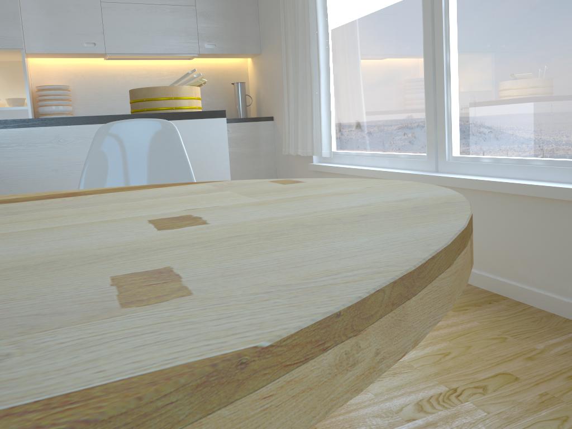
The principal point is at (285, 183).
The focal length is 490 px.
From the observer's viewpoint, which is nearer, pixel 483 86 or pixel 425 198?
pixel 425 198

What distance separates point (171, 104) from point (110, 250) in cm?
209

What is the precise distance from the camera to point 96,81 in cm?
449

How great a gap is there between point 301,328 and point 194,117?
2.28 m

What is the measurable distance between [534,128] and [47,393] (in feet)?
7.62

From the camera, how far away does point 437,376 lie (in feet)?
5.33

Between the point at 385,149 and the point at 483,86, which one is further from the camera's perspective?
the point at 385,149

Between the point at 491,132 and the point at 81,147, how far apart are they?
76.6 inches

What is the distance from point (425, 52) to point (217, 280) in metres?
2.60

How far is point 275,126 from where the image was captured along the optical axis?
15.0 ft

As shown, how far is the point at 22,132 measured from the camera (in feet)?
7.13

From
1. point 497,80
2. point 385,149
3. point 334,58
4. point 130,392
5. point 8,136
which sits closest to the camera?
point 130,392

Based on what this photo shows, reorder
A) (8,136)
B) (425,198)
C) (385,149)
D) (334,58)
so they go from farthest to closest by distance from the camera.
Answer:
(334,58), (385,149), (8,136), (425,198)

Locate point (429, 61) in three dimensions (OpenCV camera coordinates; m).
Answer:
(0.78, -0.66, 2.70)

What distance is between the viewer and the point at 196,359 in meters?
0.26

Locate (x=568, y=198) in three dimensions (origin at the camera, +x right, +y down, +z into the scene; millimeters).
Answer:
(1093, 59, 1914)

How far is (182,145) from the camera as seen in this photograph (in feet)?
5.31

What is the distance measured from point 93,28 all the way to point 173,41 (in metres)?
0.66

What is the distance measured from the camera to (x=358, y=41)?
3363 millimetres

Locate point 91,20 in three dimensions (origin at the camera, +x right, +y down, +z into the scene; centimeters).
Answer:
(-160, -134, 408)

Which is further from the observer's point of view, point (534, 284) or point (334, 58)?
point (334, 58)

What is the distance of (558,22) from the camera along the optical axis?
2027 millimetres

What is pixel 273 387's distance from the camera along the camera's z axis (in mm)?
275
